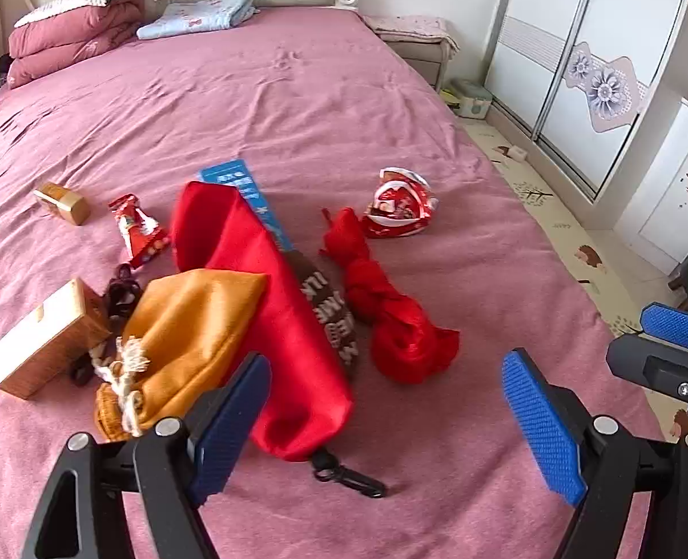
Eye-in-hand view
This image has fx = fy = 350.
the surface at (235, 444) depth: 3.4 in
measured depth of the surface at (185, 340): 7.6 in
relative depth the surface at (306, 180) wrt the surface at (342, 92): -7.3 in
